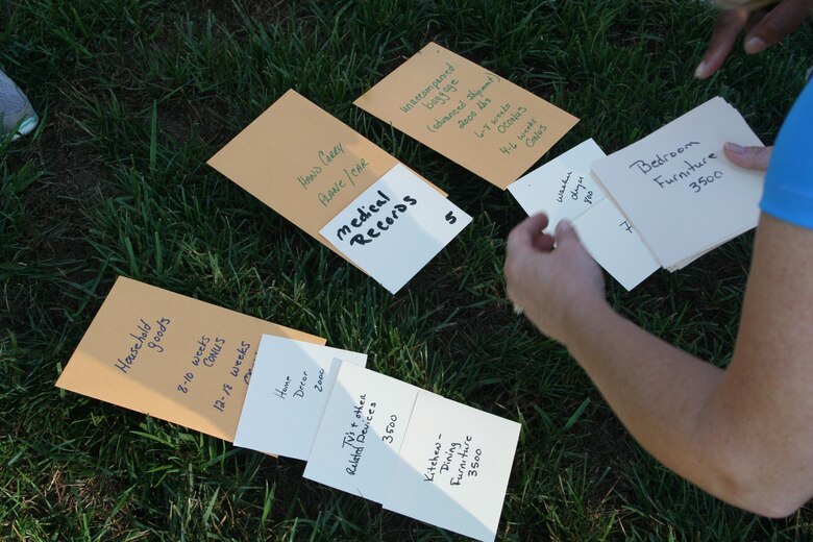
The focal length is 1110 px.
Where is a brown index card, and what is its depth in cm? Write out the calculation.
Location: (171, 356)
Edges: (77, 348), (323, 342)
Size in pixels = √((323 - 77)² + (348 - 342)²) = 246 px
Actual size ≈ 27.4 cm
Distance from the camera = focal length · actual size / size in pixels = 1110 · 27.4 / 246 = 123.6 cm
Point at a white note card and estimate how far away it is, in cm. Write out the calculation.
Location: (685, 185)
Edges: (637, 230), (747, 126)
Size in pixels = √((747 - 637)² + (230 - 126)²) = 151 px
Actual size ≈ 18.0 cm
Distance from the camera = focal length · actual size / size in pixels = 1110 · 18.0 / 151 = 132.3 cm
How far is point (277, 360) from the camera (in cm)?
124.2
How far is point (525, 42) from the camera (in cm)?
148.3
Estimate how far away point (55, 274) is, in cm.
129.9
